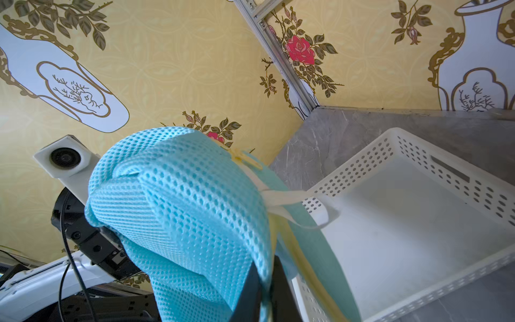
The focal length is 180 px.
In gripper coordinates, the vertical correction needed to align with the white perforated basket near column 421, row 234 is 17.0 centimetres down.
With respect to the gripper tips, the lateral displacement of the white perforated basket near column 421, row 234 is 28.7 centimetres to the right.
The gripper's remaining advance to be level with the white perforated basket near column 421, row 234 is 18.1 centimetres.
